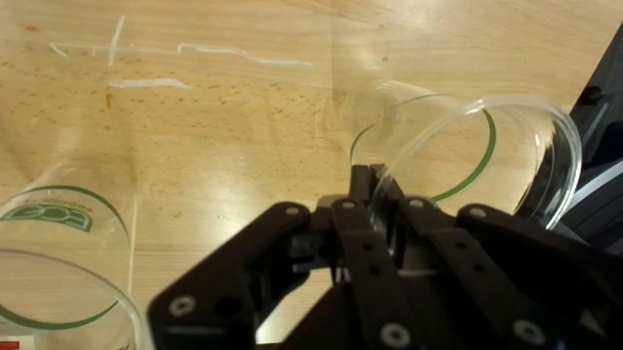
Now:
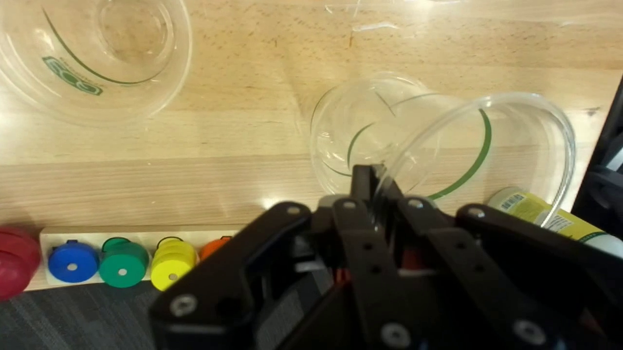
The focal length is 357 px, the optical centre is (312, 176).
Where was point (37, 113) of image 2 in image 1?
out of view
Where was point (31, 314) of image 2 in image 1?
out of view
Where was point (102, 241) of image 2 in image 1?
out of view
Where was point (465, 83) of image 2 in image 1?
[300, 155]
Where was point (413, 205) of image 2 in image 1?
on the gripper
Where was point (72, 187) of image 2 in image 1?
out of view
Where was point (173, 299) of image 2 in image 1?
on the gripper
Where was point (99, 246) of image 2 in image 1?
out of view
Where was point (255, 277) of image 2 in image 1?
on the gripper
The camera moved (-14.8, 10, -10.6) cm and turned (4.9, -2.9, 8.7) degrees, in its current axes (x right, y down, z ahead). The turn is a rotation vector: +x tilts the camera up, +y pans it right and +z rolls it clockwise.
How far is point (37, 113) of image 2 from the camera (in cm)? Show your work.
Match in image 1: out of view, so can't triangulate
Estimated depth ≈ 27.1 cm
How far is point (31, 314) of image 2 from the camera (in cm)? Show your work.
Match in image 1: out of view, so can't triangulate
Estimated depth ≈ 115.3 cm
